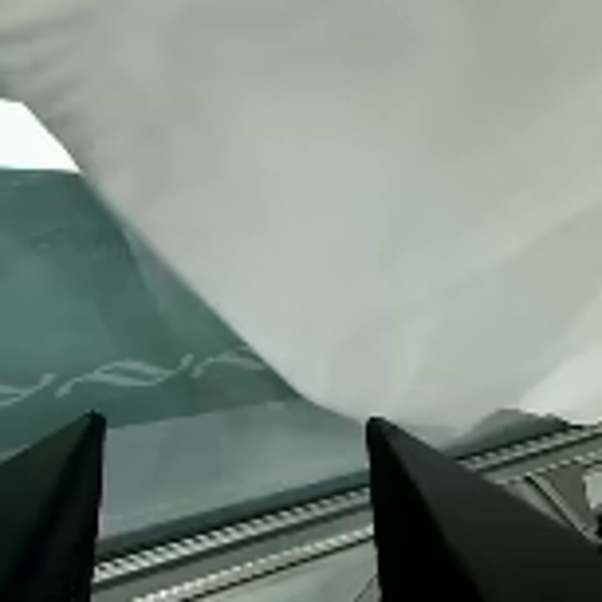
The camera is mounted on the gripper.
Give me the depth of the spot at pixel (64, 80). Tell me briefly.
Answer: I'd estimate 15.5cm.
camera to the spot at pixel (426, 84) distance pls
Tell me briefly.
Answer: Maybe 21.0cm.
Tell me which of the spot at pixel (257, 25) and the spot at pixel (9, 64) sits nearer to the lens. Tell me briefly.
Answer: Going with the spot at pixel (9, 64).
For this image, determine the depth of the spot at pixel (387, 21). Tell me briefly.
Answer: Maybe 18.9cm.
Compute the norm of the vector from the spot at pixel (257, 25) to the spot at pixel (155, 104). Tell me briefly.
Answer: Straight line: 2.3cm.
I'd like the distance from the camera to the spot at pixel (403, 25). Tell me briefly.
Answer: Its depth is about 19.2cm.
From this vantage point, how far off is the spot at pixel (155, 104)? Tell me briefly.
Answer: The spot at pixel (155, 104) sits about 17.0cm away.
